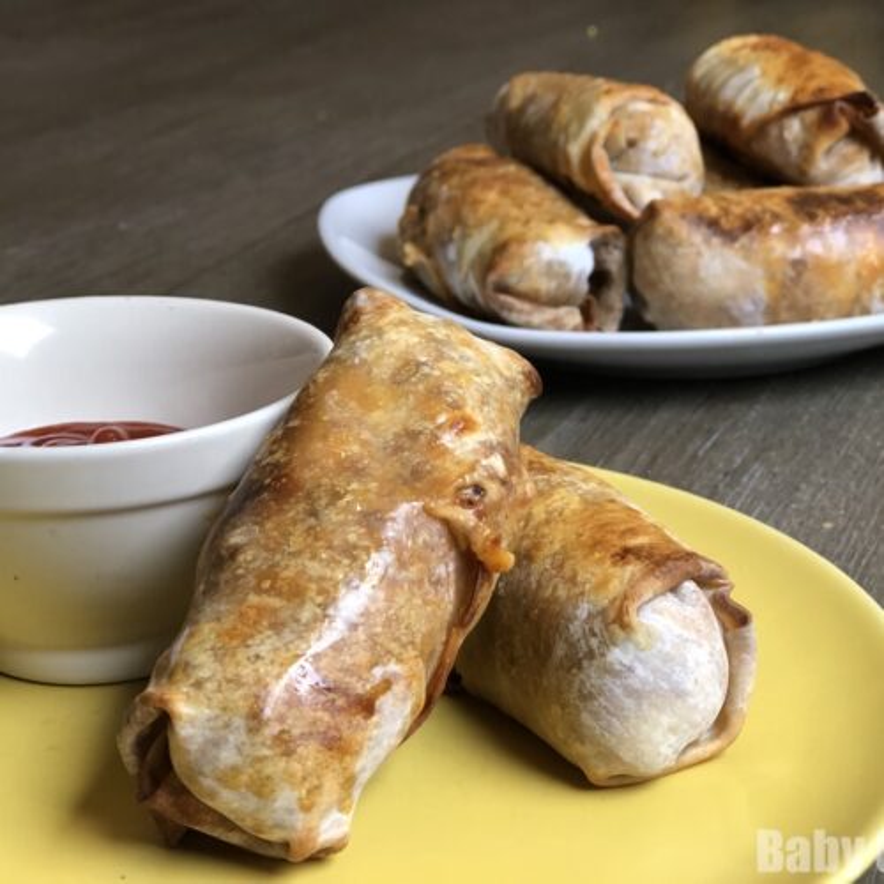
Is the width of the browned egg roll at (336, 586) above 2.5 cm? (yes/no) yes
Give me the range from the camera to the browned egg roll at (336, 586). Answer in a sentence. Its depth is about 43.7 cm.
